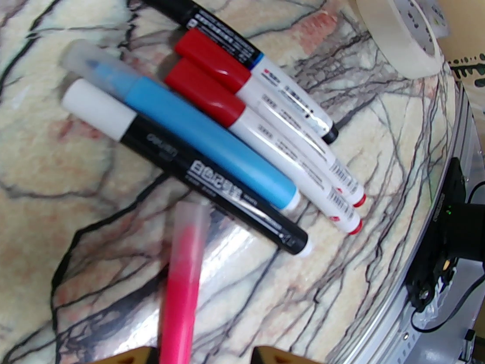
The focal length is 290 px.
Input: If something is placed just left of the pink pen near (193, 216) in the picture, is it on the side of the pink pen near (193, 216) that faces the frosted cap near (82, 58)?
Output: yes
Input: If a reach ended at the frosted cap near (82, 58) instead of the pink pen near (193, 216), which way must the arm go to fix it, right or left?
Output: right
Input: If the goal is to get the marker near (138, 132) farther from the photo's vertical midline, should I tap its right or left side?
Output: right
